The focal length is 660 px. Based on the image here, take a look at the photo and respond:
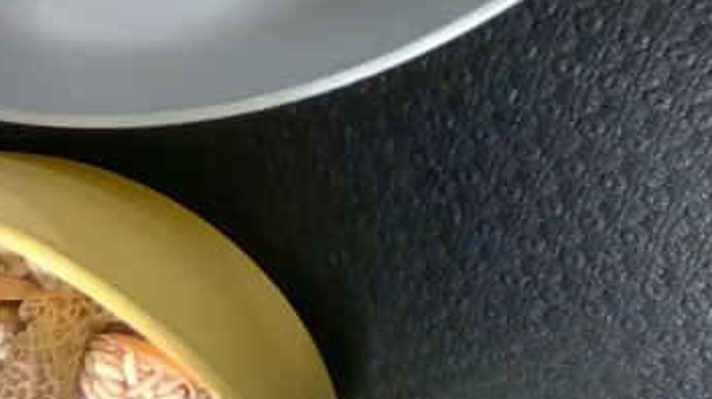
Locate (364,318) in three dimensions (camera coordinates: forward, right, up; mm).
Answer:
(109, 1, -20)

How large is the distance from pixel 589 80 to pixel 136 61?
0.07 m

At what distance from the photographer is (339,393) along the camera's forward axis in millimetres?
114

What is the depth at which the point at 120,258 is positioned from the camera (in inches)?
3.07

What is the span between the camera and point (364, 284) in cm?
10.8

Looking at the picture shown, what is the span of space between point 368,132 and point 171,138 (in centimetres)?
3.2

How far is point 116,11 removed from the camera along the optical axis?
9.9cm

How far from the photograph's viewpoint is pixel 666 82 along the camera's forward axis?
3.62 inches

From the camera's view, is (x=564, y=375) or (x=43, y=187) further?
(x=564, y=375)

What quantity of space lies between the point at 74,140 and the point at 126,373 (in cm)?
3.8

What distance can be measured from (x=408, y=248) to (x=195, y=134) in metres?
0.04

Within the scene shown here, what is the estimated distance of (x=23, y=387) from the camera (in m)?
0.10

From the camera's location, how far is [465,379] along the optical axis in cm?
11.0

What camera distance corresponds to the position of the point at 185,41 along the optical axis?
0.10m

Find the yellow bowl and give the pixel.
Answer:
(205, 302)

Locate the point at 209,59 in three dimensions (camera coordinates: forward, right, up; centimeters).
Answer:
(9.3, -2.0, 1.9)

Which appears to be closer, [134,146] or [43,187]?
[43,187]
